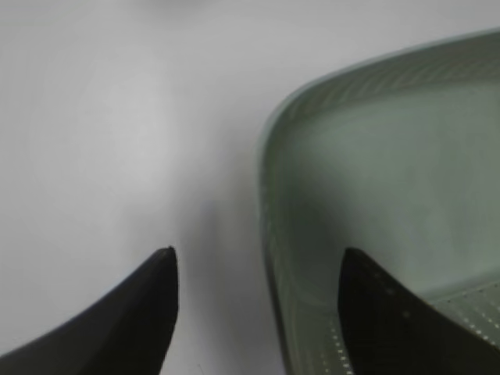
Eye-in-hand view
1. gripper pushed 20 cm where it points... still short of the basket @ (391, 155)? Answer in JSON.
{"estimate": false}
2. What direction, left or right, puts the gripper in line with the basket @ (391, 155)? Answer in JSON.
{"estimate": "right"}
